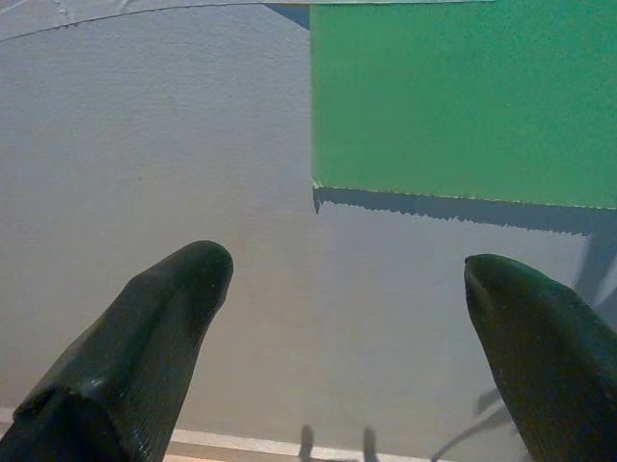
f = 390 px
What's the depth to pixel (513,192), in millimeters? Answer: 227
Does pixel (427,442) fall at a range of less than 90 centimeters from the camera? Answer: yes
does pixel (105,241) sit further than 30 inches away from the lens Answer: no
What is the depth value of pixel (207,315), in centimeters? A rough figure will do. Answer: 9
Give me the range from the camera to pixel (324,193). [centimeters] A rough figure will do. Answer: 25
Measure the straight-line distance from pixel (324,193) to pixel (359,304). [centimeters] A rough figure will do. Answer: 12
